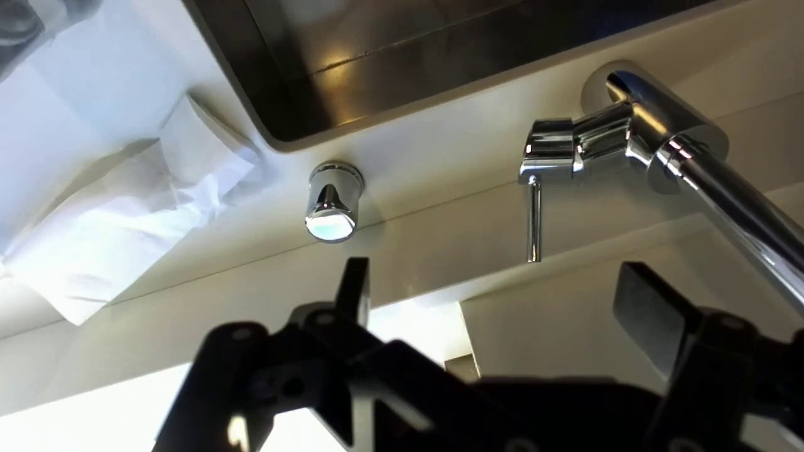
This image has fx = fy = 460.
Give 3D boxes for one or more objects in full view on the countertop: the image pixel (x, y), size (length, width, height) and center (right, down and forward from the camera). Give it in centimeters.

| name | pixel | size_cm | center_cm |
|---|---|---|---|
| chrome cylindrical cap | [336, 189] | [4.5, 3.7, 5.9] | [-5.4, -2.4, 37.7] |
| white paper bag | [97, 242] | [22.9, 7.6, 4.3] | [-21.6, -1.2, 37.3] |

